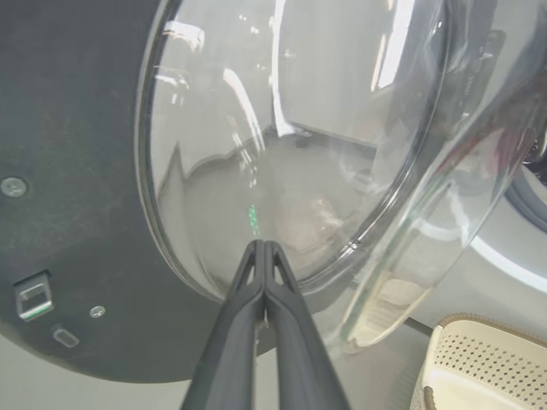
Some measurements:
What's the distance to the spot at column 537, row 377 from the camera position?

413 millimetres

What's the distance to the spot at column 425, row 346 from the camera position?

501 millimetres

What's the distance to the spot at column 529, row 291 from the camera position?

393 millimetres

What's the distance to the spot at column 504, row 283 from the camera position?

406 millimetres

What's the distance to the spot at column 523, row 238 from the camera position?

381 millimetres

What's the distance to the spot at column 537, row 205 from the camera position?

378 millimetres

